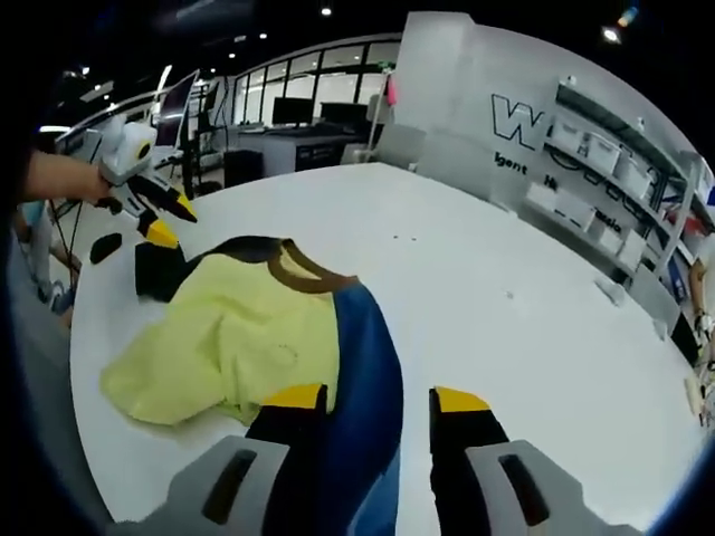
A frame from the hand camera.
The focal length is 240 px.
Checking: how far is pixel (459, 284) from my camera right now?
35.2 cm
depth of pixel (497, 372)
22.9 cm
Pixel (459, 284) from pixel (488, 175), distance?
125.4 cm
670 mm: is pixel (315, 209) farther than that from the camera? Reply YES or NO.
NO
